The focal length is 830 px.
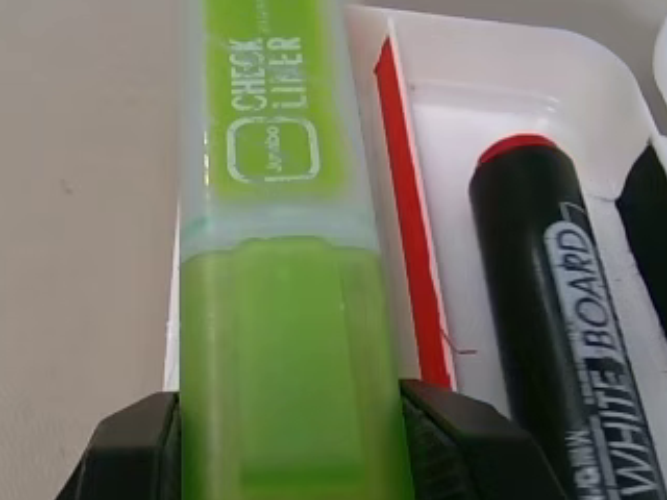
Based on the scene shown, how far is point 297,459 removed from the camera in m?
0.084

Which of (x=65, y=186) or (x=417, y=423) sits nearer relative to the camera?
(x=417, y=423)

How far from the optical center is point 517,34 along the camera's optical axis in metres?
0.184

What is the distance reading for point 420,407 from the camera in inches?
3.45

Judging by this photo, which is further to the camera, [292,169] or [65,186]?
[65,186]

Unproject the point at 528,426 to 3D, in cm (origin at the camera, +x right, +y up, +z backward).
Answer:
(3.1, -2.8, -13.5)

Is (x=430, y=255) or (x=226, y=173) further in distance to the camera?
(x=430, y=255)

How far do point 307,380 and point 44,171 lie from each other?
0.092 m

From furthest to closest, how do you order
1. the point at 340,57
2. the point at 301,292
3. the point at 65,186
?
the point at 65,186 → the point at 340,57 → the point at 301,292

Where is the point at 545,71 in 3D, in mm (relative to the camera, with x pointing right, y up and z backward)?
(45, 38, -190)

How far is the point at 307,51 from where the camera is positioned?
12.2cm

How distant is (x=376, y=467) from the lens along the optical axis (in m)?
0.085

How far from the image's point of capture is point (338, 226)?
10.3 cm

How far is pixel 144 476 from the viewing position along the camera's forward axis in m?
0.069

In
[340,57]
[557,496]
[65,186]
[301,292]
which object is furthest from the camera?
[65,186]

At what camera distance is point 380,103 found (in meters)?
0.179

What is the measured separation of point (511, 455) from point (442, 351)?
6.5cm

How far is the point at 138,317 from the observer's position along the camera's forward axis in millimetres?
141

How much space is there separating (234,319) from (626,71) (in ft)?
0.408

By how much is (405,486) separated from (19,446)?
0.066 meters

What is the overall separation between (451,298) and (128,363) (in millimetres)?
62

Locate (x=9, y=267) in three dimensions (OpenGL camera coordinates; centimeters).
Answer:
(-5.8, -0.3, -14.2)

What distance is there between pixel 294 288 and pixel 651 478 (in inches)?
2.64
